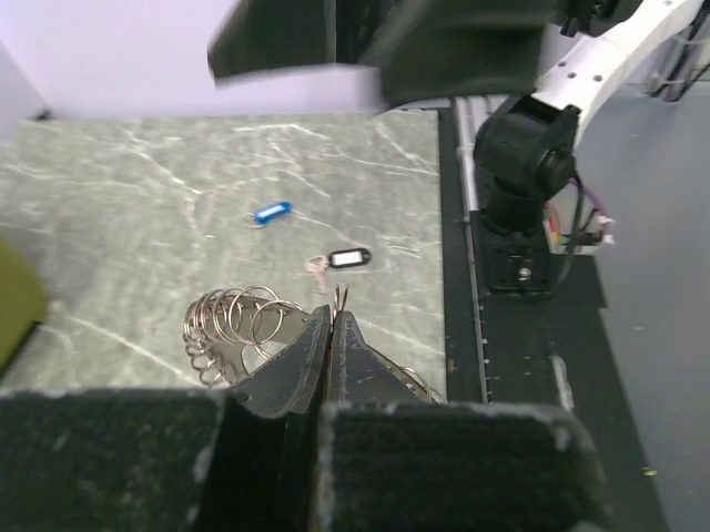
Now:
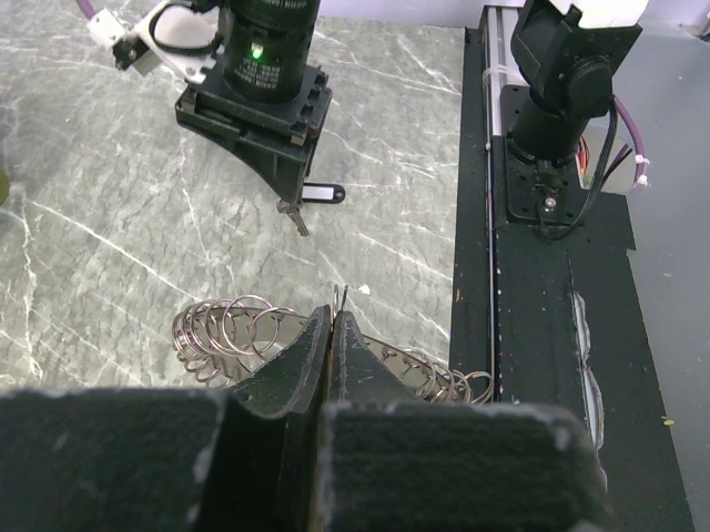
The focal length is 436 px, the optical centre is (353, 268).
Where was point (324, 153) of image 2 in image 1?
[321, 245]
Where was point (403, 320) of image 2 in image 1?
hidden
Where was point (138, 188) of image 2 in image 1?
[160, 296]
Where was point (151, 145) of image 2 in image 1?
[169, 254]
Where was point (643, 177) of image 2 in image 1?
[609, 236]
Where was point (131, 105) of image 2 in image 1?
[149, 218]
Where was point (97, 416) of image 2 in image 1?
on the gripper
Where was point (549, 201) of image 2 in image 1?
[524, 270]
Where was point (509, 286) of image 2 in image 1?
[495, 354]
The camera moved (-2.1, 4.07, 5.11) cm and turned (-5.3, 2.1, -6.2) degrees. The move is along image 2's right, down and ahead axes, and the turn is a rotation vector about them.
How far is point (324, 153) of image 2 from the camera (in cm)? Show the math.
Same point in image 1: (321, 245)
Lens distortion: small
Corrected for the turn = (321, 245) rotated by (5.3, -2.1, 6.2) degrees = (309, 200)
Parallax in y = 200 - 153 = 47 px
Pixels from centre = 200 - 268 = -68 px
Depth = (focal length * move down - pixels from centre * move ahead) / parallax = (436 * 4.07 - (-68) * 5.11) / 47 = (1774.52 - (-347.48)) / 47 = 2122 / 47 = 45.1 cm
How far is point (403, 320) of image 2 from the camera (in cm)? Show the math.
Same point in image 1: hidden, so can't triangulate
Estimated depth ~ 34.8 cm
